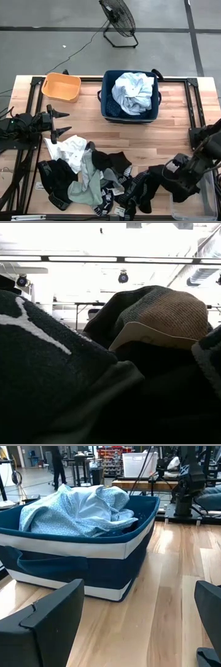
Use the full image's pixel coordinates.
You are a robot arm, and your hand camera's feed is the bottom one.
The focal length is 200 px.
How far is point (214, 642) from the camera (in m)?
0.089
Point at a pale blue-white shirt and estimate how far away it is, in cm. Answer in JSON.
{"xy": [83, 507], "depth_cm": 37.3}
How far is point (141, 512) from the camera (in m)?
0.486
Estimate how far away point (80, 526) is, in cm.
35.9
